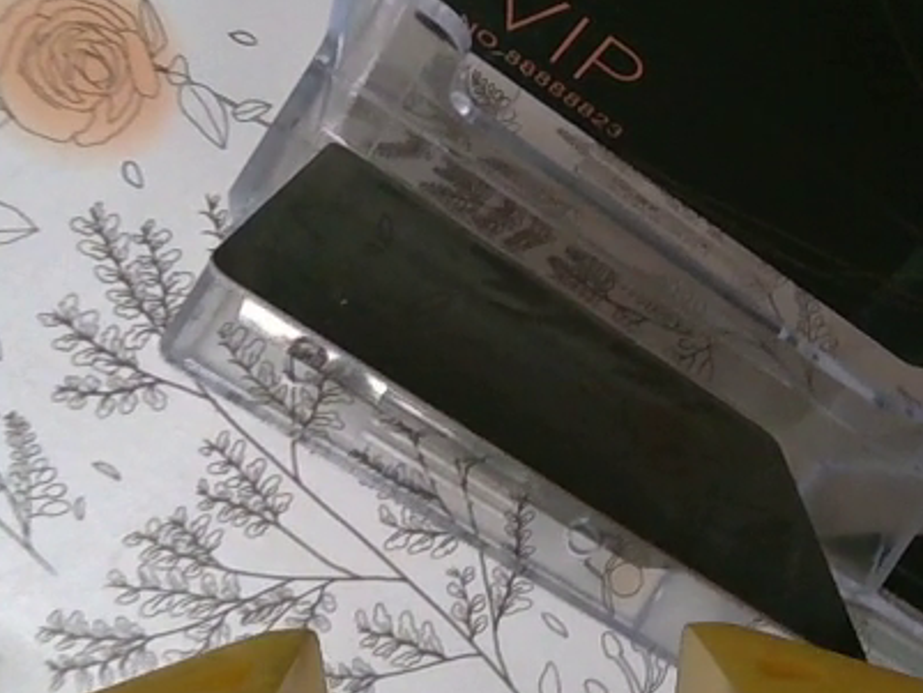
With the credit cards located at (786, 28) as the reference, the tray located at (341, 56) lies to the left in the picture.
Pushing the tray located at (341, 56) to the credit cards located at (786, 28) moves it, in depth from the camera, closer
